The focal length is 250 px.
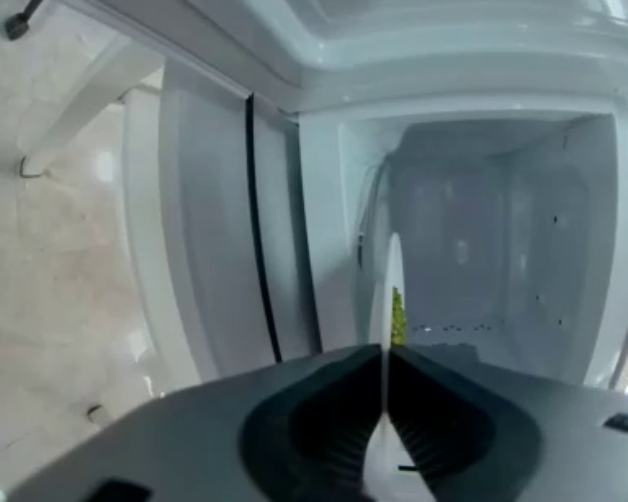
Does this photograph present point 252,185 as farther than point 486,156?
No

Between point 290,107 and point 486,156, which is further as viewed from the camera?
point 486,156

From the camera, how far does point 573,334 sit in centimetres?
14.0

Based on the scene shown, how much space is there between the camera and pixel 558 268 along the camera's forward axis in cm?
17.3

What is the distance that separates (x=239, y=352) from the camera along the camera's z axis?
5.84 inches

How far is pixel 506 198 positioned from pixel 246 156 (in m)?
0.365

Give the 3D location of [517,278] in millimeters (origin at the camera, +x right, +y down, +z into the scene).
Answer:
(306, 52, 295)

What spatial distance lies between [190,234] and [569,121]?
251mm

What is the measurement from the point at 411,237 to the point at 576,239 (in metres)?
0.260

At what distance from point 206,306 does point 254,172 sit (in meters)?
0.082

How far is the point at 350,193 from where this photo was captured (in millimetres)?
170

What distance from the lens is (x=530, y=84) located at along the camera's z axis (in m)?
0.078

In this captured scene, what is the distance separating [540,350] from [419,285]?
219 millimetres

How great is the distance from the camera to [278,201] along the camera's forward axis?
17.1 cm

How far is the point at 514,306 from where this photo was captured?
308mm

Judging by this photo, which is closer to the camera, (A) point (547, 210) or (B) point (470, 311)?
(A) point (547, 210)

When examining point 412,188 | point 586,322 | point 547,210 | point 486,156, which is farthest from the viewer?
point 412,188

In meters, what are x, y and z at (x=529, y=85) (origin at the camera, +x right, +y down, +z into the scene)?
(0.109, -0.088, 0.080)

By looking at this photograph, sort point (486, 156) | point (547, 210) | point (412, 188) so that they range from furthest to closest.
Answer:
point (412, 188) > point (486, 156) > point (547, 210)

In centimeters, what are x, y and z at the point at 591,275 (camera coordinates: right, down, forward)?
(20.8, 2.7, 11.5)

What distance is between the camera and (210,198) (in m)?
0.128

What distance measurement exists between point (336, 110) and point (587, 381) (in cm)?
29.1

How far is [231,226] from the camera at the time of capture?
0.464 feet
